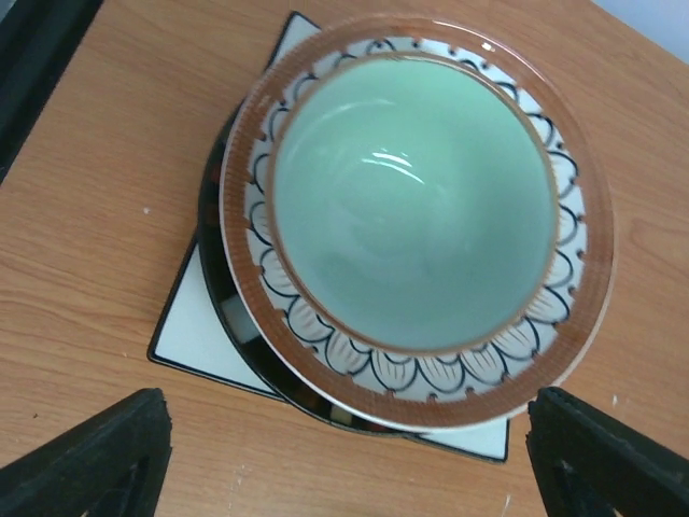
Relative to the end effector, the flower-patterned round plate at (481, 381) falls on the right.
The distance between the lens and the flower-patterned round plate at (481, 381) is 211 millimeters.
